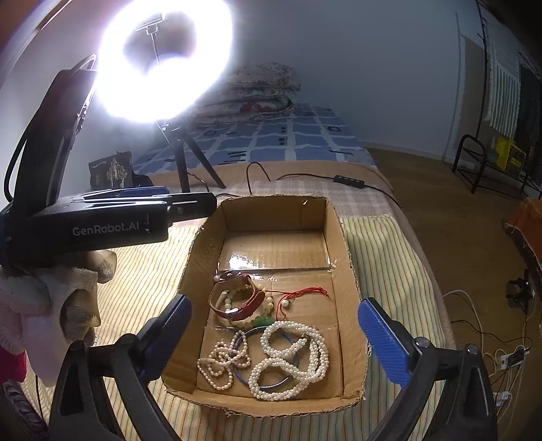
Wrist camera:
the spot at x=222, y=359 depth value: 187 millimetres
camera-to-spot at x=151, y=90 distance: 264 millimetres
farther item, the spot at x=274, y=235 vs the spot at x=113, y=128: the spot at x=113, y=128
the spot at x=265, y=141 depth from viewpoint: 724 millimetres
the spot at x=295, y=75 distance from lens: 857 millimetres
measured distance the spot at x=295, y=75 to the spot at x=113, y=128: 930 millimetres
